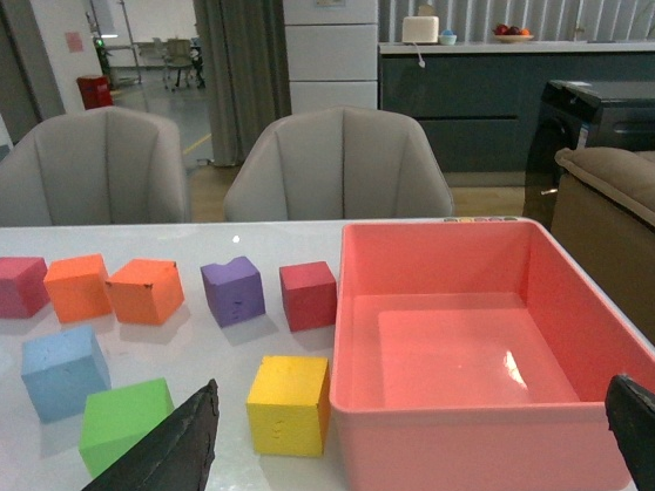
end effector lateral offset to the pink bin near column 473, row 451	7.7 cm to the right.
the pink bin distance along gripper axis	15.5 cm.
EE vertical move in image to aim at the pink bin	Down.
